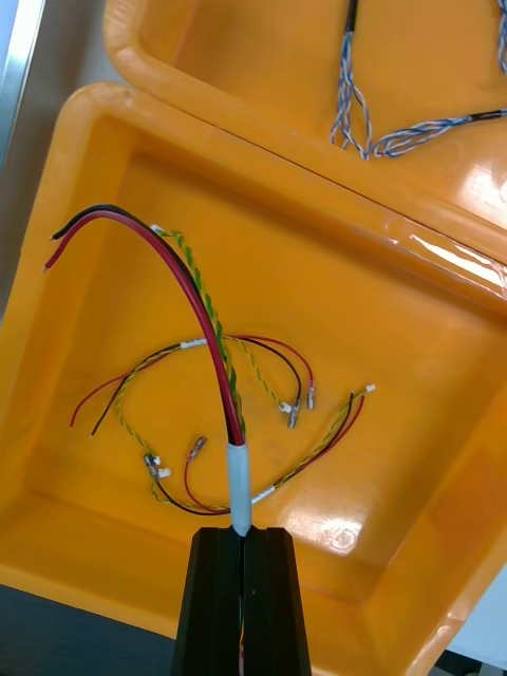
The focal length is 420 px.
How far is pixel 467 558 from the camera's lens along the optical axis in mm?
280

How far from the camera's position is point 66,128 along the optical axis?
194 mm

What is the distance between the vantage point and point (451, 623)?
0.923ft

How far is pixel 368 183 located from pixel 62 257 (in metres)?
0.165

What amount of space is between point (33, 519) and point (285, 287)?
248 millimetres

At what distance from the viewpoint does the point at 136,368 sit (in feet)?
0.963

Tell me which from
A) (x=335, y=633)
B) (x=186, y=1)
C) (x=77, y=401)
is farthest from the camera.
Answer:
(x=335, y=633)

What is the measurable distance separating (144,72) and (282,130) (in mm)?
69

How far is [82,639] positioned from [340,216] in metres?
1.197

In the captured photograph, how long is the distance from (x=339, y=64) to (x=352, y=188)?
0.322 feet

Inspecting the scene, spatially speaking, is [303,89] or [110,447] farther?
[110,447]

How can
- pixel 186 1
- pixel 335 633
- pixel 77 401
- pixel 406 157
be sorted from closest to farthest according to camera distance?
pixel 186 1
pixel 406 157
pixel 77 401
pixel 335 633

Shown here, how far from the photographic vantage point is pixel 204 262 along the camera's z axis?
27.6 centimetres

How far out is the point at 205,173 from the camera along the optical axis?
0.253 m

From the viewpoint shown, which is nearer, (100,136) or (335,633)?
(100,136)

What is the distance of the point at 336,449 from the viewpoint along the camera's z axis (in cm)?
31.5

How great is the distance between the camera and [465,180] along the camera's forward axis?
0.265 meters

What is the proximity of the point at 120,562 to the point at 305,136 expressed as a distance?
0.303 metres

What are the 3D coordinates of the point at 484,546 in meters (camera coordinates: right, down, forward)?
(0.158, 0.137, 0.271)

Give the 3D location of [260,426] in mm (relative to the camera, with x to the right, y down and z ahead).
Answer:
(12, 65, 308)

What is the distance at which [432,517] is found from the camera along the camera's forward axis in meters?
0.322

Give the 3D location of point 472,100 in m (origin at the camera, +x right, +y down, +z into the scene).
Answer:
(0.139, -0.145, 0.252)
